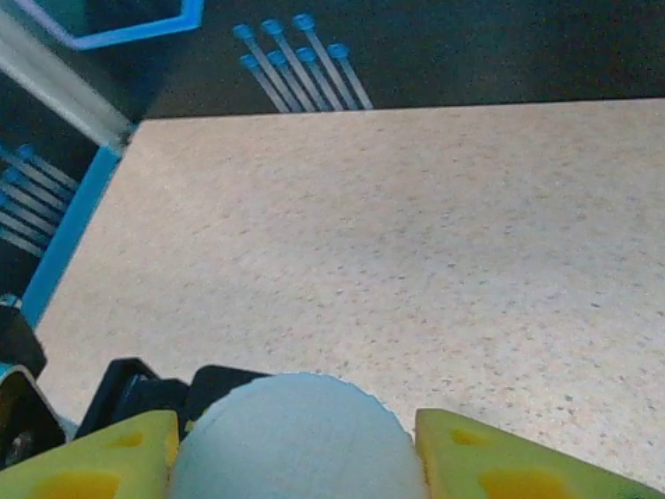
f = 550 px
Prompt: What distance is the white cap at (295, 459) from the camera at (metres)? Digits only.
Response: 0.077

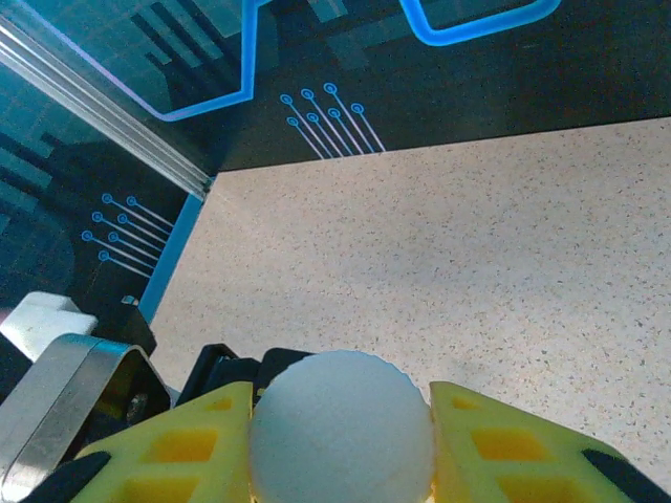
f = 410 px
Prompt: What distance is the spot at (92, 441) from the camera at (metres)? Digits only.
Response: 0.104

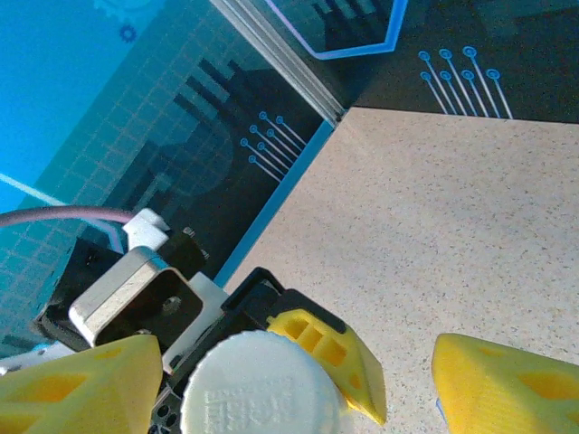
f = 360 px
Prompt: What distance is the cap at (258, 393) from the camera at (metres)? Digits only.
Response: 0.095

